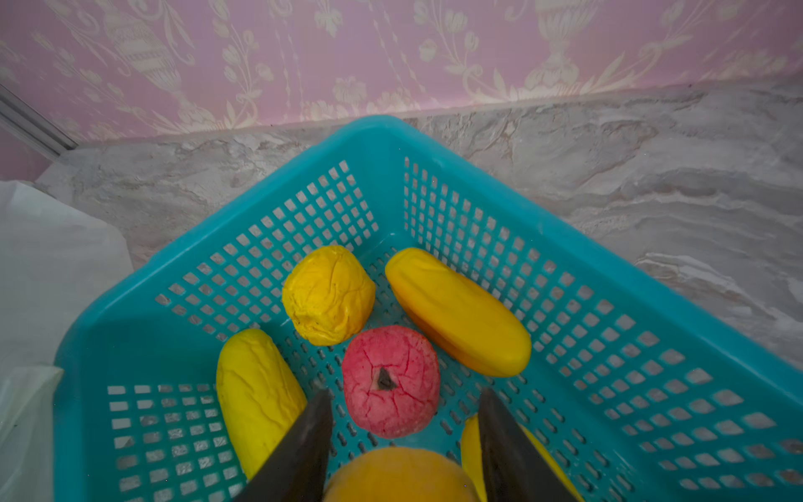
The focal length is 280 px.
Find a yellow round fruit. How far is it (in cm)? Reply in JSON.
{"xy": [328, 295], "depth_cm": 21.1}
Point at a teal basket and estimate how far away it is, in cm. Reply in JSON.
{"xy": [382, 126], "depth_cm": 23.9}
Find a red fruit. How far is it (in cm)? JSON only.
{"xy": [388, 380], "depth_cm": 17.8}
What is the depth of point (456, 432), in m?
0.205
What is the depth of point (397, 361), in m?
0.183
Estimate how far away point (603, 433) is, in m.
0.190
